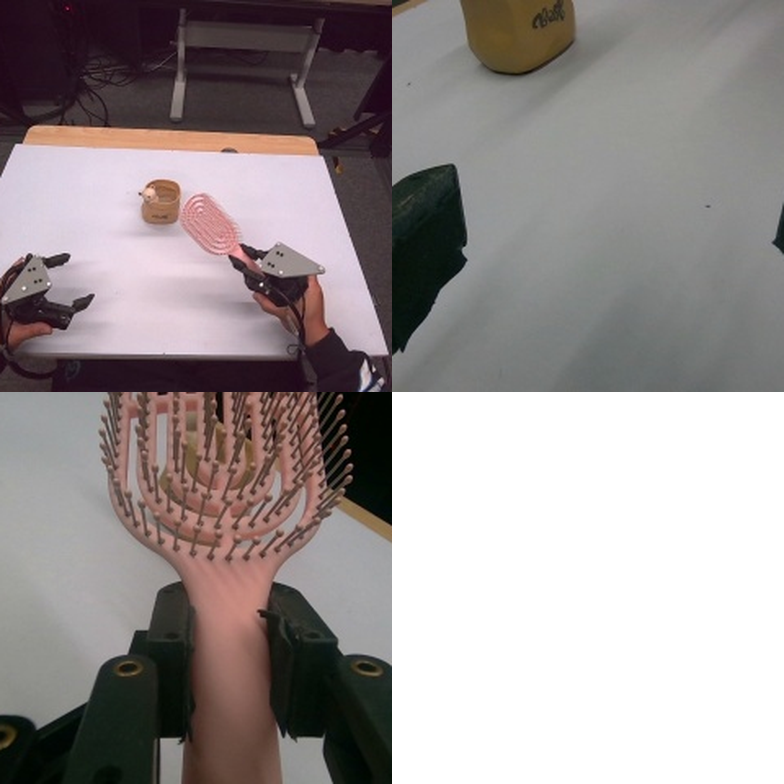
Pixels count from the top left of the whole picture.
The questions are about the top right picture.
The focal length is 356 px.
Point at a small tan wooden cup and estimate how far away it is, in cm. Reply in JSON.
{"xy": [516, 33], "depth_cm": 23.9}
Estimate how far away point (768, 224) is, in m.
0.15
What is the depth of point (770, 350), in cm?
12.1
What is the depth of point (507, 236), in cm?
16.7
